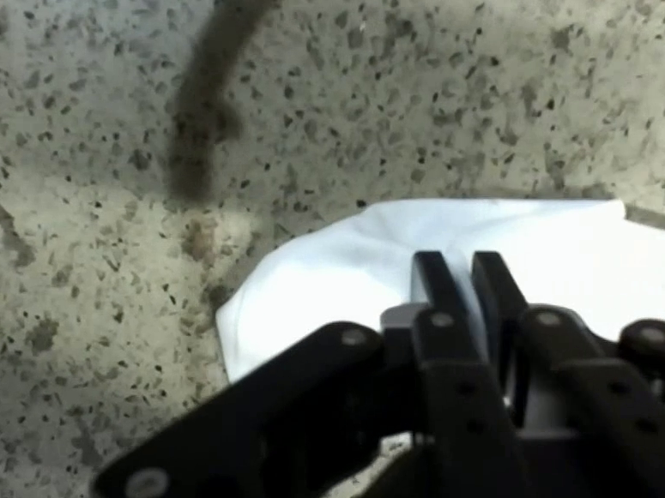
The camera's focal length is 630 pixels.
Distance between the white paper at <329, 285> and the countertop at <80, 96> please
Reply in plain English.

The 3D distance between the white paper at <329, 285> and the countertop at <80, 96> comes to 94 millimetres.

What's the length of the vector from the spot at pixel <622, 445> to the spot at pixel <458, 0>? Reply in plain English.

The distance of the spot at pixel <622, 445> from the spot at pixel <458, 0> is about 142 millimetres.

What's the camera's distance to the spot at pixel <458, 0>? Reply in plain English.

The distance from the camera to the spot at pixel <458, 0> comes out to 185 millimetres.

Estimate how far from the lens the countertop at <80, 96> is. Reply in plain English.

The countertop at <80, 96> lies at roughly 191 millimetres from the camera.

